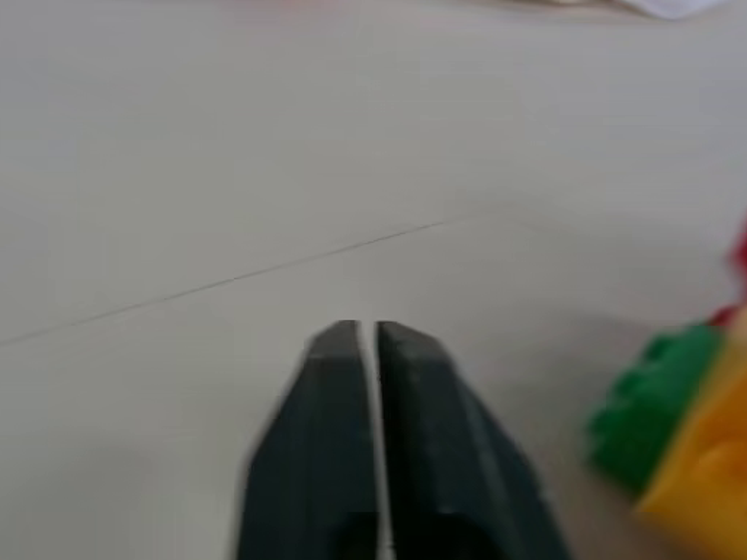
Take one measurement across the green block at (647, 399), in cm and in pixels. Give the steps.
Real size ~ 3.6 cm
Edge pixels: (608, 472), (686, 328)
Apparent size = sqrt((686 - 608)**2 + (472 - 328)**2) = 164 px
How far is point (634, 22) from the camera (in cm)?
36.4
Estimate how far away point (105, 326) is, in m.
0.164
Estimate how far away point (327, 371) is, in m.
0.077
